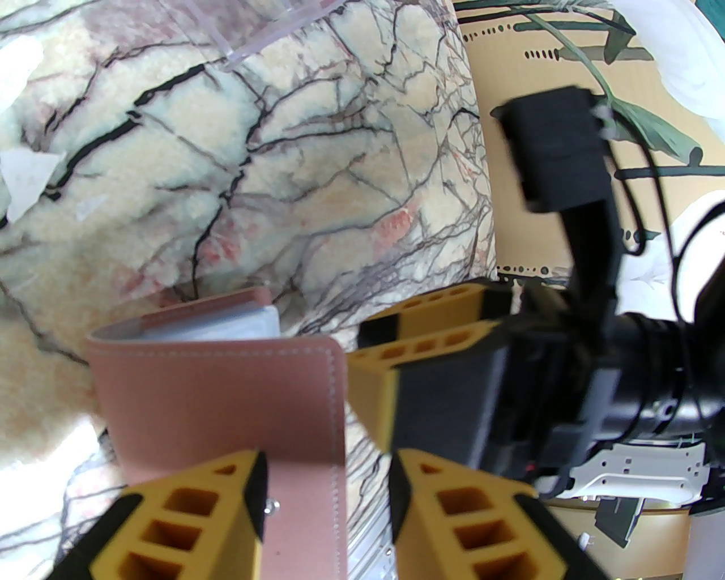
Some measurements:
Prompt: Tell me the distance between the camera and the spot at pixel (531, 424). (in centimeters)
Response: 11.3 cm

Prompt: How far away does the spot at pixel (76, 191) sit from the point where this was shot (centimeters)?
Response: 9.4 cm

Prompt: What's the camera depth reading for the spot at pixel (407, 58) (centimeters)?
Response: 26.5 cm

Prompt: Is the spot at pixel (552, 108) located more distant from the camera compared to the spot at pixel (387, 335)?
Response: No

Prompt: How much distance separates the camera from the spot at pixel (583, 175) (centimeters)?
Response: 9.9 cm

